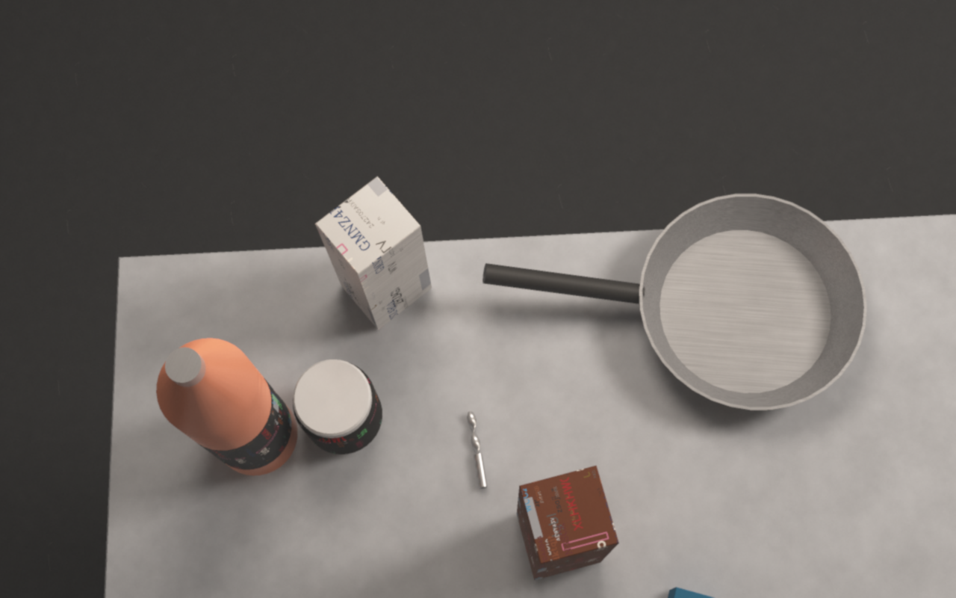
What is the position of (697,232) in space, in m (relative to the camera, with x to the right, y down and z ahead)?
(0.242, -0.074, 1.326)

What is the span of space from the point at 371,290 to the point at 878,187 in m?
1.256

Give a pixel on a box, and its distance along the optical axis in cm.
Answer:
(376, 252), 113.5 cm

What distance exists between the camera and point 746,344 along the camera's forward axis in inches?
51.17

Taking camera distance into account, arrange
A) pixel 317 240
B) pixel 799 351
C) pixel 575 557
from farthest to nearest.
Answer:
1. pixel 317 240
2. pixel 799 351
3. pixel 575 557

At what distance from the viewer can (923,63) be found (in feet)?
7.211

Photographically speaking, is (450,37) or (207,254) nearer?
(207,254)

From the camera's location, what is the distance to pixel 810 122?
2.168 m

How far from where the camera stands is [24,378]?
6.745 ft

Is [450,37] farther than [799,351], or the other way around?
[450,37]

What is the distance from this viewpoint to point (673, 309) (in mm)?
1313

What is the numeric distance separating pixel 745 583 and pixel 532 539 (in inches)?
11.63

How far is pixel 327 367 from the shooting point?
1.205 m

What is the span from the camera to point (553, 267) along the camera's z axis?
4.376ft

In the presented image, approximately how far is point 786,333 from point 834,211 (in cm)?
88.7

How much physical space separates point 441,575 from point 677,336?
0.359 m

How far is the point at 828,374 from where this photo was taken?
4.124ft

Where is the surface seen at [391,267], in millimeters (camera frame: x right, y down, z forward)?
(-85, -31, 1181)
